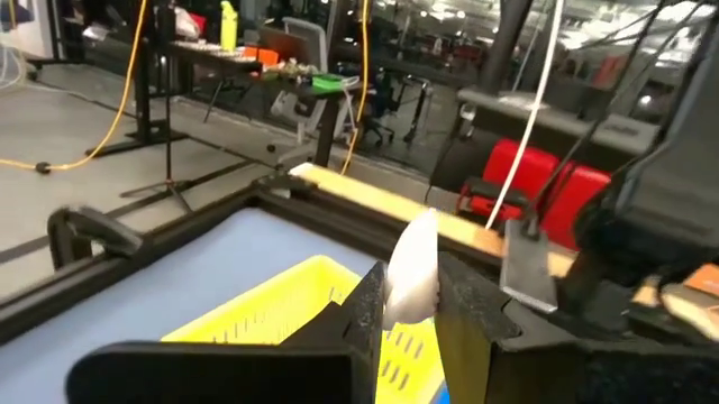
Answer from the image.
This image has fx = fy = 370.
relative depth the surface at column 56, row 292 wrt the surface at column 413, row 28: -2.76 m
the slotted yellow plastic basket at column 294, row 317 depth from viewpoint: 0.25 m
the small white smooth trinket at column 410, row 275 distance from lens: 0.09 m
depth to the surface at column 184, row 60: 1.75 m
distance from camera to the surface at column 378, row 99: 3.23 m
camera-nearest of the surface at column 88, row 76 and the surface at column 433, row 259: The surface at column 433, row 259
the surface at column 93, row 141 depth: 2.38 m
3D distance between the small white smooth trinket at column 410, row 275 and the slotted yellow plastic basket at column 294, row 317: 0.18 m
